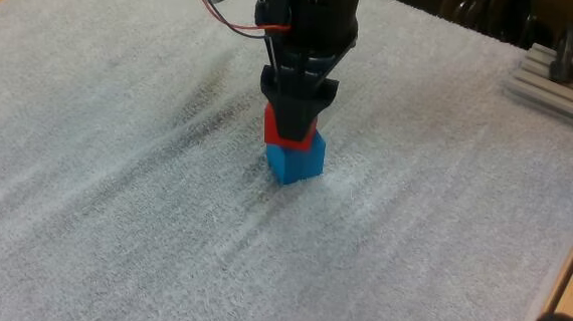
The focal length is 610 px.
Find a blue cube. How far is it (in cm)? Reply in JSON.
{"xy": [297, 159], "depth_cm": 51.0}
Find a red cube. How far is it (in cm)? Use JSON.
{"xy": [274, 132], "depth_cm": 48.0}
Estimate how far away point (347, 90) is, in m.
0.614
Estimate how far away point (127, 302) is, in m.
0.449
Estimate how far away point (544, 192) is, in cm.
52.9
